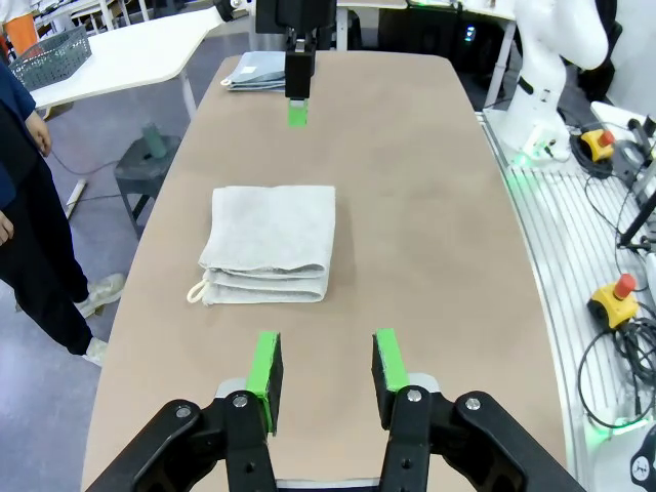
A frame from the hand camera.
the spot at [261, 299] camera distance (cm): 47.7
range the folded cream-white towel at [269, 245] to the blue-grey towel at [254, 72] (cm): 49.7
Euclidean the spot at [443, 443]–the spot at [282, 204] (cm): 48.4
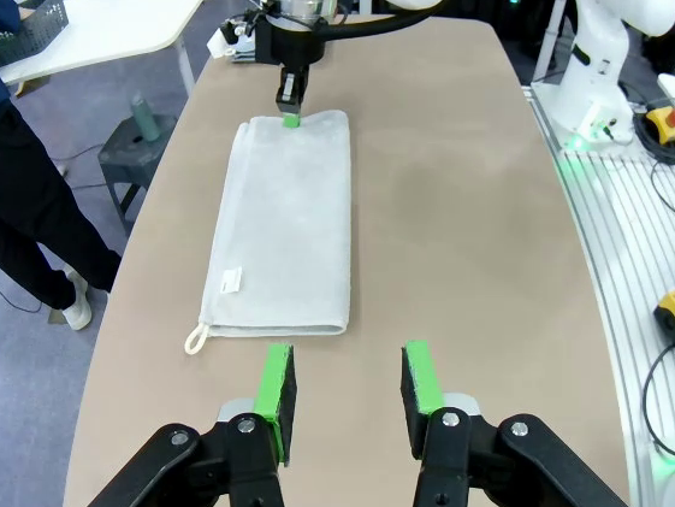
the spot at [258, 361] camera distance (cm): 44.4
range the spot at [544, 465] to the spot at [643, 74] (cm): 302.0
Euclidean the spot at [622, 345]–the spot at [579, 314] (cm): 21.1
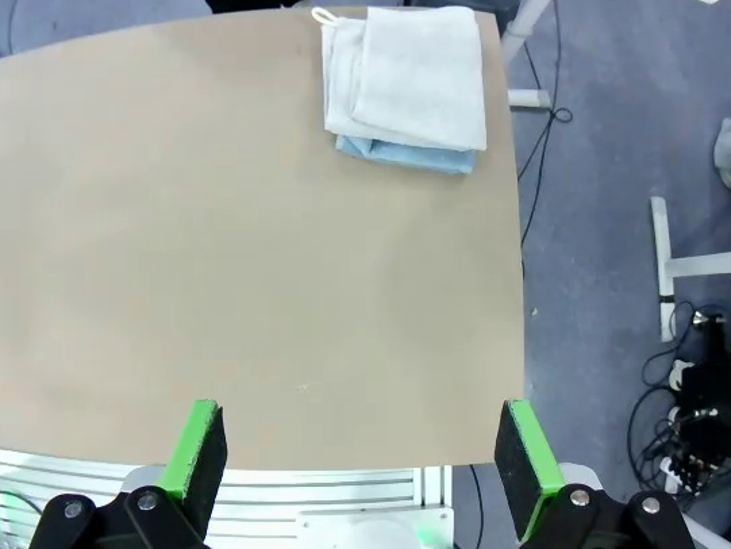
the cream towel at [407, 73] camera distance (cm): 55.7
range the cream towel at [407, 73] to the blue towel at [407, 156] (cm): 10.2
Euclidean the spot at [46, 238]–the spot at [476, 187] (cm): 56.6
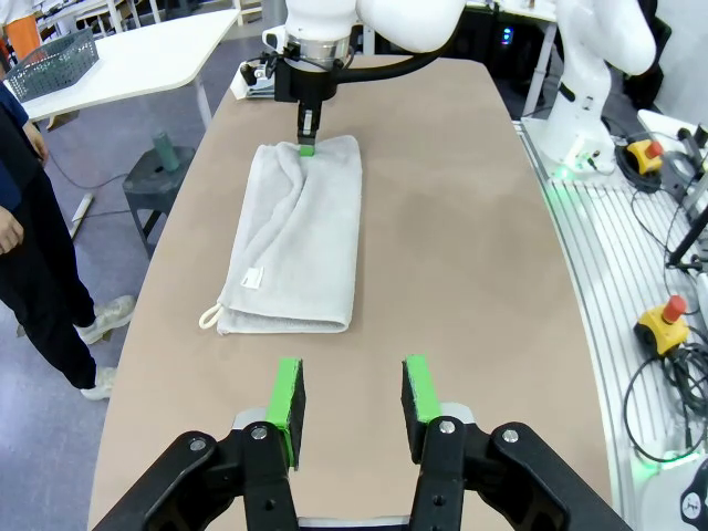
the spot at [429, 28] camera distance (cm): 42.1
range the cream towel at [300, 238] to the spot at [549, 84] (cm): 259.4
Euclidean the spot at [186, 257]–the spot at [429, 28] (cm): 44.6
